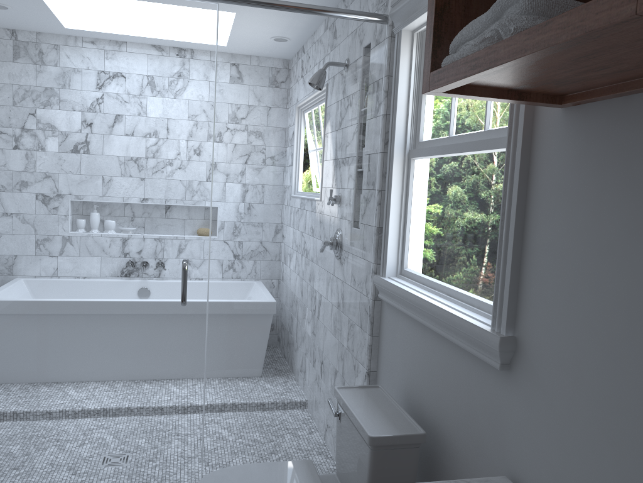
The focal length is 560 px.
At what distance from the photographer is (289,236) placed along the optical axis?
6501 mm

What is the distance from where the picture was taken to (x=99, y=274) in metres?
5.85

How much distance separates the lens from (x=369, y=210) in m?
5.41

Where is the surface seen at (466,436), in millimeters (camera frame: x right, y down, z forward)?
(443, 595, 1705)

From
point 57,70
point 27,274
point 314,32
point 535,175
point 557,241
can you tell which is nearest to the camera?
point 557,241

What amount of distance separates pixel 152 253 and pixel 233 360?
5.10 ft

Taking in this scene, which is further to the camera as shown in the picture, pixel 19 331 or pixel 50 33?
pixel 50 33

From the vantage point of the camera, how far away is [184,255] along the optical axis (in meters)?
6.18

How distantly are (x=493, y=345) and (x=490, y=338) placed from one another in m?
0.02

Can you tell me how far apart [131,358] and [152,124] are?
291cm

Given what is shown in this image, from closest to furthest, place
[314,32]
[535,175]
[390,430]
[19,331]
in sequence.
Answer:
[535,175], [390,430], [19,331], [314,32]

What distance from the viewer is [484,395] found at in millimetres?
1610

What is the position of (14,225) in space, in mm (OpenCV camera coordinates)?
(-3231, -168, 5853)

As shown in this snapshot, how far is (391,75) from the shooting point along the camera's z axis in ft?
7.81

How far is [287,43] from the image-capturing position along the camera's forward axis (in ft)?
23.5

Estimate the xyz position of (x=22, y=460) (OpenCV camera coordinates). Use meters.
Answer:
(-2.16, 1.58, 4.03)

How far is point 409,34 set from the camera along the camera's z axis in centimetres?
227

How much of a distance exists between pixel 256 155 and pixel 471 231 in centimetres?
709

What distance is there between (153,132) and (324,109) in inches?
80.3

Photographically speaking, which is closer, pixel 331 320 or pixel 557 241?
pixel 557 241

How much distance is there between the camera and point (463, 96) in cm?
123

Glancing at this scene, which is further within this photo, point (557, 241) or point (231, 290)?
point (231, 290)

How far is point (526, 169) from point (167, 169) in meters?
5.56
